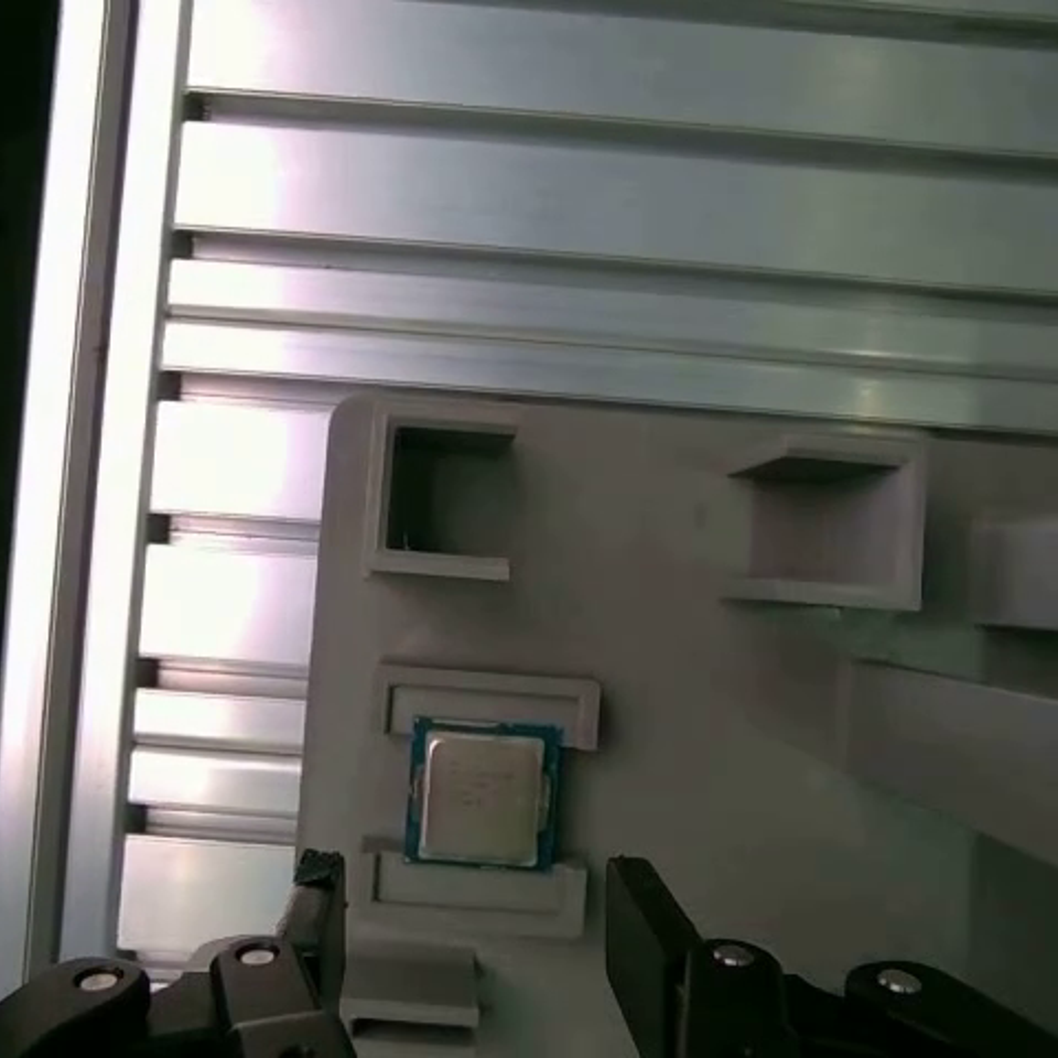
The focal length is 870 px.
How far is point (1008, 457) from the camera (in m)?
0.238
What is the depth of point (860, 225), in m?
0.245
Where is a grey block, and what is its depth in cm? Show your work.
Position in the image: (411, 693)
Endpoints: (376, 698), (598, 715)
Span in the image = √((598 - 376)² + (715 - 698)²) = 223 px
Real span ≈ 5.7 cm
Depth = focal length · real span / span in the image = 870 · 5.7 / 223 = 22.2 cm
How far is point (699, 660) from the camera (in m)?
0.234
